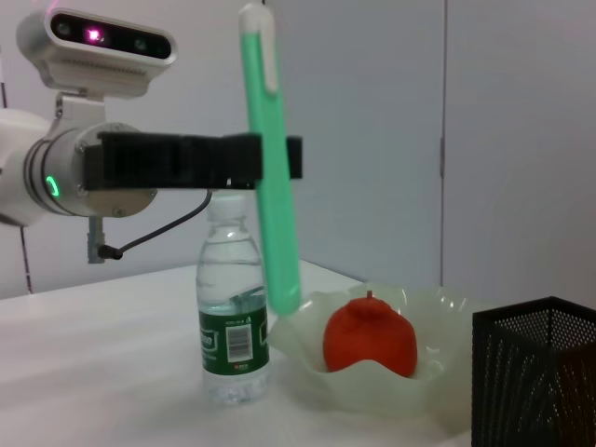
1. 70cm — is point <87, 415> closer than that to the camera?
yes
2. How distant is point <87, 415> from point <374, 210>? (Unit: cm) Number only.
44.9
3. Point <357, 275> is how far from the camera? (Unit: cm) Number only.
83.6
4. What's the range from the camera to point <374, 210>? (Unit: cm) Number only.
78.0
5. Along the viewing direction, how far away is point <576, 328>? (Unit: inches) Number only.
14.9
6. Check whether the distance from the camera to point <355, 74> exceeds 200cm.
no
